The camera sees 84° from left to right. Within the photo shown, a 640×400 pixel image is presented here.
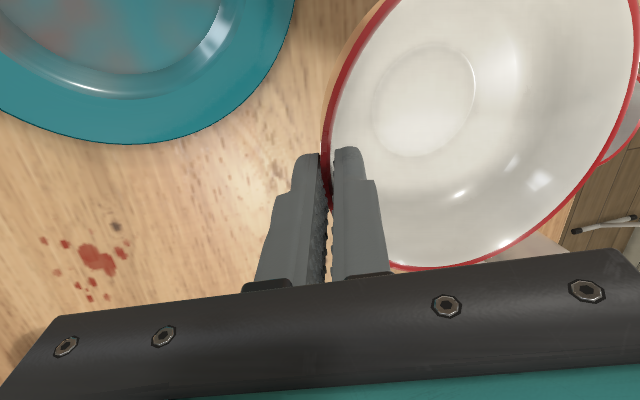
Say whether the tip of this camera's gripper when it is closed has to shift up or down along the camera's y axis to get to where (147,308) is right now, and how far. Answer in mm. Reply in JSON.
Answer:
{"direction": "down", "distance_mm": 35}

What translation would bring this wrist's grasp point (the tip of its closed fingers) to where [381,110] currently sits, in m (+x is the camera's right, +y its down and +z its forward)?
(0.028, -0.035, 0.038)

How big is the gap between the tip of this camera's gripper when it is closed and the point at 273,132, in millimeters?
169

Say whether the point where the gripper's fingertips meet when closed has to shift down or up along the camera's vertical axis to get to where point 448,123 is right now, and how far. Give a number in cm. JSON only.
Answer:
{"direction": "up", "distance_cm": 3.2}

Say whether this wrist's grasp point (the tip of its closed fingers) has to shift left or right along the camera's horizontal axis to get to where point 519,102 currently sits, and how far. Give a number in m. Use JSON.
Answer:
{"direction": "right", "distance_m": 0.106}

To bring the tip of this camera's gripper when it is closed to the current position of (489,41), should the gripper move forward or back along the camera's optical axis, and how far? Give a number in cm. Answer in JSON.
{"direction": "forward", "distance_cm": 2.8}

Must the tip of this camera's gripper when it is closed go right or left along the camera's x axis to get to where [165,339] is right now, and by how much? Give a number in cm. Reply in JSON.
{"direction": "left", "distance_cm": 3.3}

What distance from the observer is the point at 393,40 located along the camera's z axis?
0.546 feet

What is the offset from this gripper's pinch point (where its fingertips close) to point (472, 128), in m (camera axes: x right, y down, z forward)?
(0.085, -0.029, 0.056)

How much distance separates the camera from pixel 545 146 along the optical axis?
19.4 cm

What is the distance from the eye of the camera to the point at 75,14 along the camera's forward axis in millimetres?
230

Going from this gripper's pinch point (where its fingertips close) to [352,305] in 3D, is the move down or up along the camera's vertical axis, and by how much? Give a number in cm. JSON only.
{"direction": "down", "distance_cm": 3.1}

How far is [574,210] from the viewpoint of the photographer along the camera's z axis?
166.0cm

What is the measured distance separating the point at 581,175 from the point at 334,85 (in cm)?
14.4

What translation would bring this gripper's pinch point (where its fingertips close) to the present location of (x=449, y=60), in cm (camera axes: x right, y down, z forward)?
(6.3, -6.1, 3.4)

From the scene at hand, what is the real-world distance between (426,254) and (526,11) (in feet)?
0.412

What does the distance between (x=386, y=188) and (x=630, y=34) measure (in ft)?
0.404

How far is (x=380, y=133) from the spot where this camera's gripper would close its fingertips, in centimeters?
5.8

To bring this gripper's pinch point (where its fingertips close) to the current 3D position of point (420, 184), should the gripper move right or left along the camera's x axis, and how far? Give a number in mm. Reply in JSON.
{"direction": "right", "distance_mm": 55}

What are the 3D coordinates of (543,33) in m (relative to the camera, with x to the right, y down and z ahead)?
(0.108, -0.080, 0.171)
